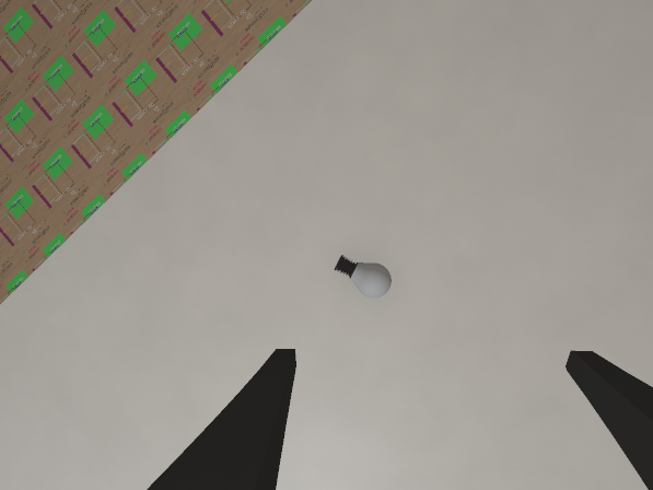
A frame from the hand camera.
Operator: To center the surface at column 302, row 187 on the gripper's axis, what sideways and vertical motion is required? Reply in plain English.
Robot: Needs 7.3 centimeters left and 0.9 centimeters up to point at the surface at column 302, row 187.
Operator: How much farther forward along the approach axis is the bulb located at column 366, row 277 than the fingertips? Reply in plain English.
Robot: That'd be 17.6 centimeters.
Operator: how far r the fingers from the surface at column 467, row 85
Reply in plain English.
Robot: Close to 28.0 centimeters.
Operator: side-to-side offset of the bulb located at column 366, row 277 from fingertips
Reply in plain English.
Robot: 1.2 centimeters left, more or less.
